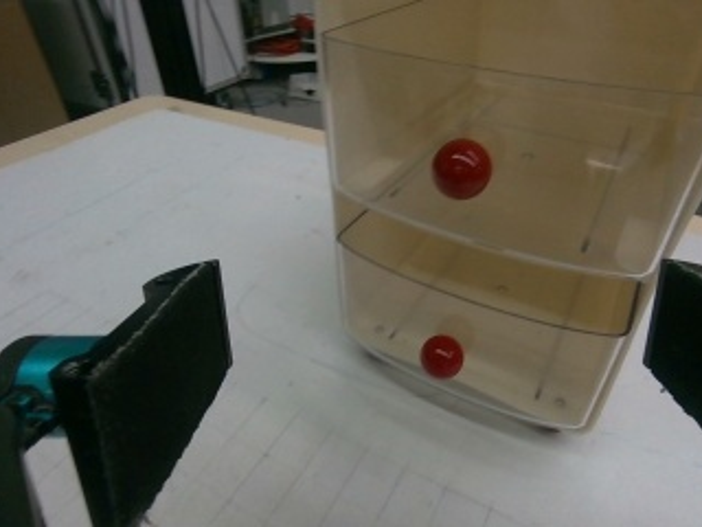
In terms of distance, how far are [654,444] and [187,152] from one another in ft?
1.470

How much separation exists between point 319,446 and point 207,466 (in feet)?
0.160

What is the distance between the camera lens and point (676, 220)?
13.1 cm

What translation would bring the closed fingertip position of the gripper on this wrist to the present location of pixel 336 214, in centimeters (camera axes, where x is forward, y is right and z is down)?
(9.2, -2.3, -2.7)

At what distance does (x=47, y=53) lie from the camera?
1.938m

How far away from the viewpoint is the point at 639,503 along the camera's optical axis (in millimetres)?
187

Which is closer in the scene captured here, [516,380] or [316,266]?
[516,380]

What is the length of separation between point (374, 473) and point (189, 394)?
147 millimetres

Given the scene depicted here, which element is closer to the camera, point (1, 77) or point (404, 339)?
point (404, 339)

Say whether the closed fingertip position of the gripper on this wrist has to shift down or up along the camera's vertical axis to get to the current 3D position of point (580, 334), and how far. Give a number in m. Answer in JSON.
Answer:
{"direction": "down", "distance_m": 0.019}

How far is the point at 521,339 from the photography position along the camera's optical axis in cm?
17.2

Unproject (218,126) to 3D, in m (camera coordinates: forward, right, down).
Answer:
(0.535, -0.144, -0.151)

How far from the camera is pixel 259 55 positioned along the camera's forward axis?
2.545 m

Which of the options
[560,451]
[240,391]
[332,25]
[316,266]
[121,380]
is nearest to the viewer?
[121,380]

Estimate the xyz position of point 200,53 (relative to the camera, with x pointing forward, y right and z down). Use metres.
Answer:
(1.284, -0.393, -0.553)

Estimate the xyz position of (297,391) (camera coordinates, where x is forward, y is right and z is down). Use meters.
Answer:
(0.242, -0.026, 0.064)

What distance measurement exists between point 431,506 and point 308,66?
2.728 m

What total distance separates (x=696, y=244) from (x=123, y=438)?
38.6 cm

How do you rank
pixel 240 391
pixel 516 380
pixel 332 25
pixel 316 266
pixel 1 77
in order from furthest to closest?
pixel 1 77 → pixel 316 266 → pixel 240 391 → pixel 516 380 → pixel 332 25

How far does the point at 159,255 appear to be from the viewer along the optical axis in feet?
1.123

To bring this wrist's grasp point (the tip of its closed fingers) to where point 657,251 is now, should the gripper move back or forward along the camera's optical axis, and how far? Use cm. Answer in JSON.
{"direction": "forward", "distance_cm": 2.6}

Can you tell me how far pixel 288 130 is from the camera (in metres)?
0.521

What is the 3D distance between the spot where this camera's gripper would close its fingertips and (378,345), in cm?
11.4

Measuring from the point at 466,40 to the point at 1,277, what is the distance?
32.8cm

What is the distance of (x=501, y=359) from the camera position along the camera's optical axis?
18.3cm

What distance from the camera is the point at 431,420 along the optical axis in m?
0.225

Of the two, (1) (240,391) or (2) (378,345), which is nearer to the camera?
(2) (378,345)
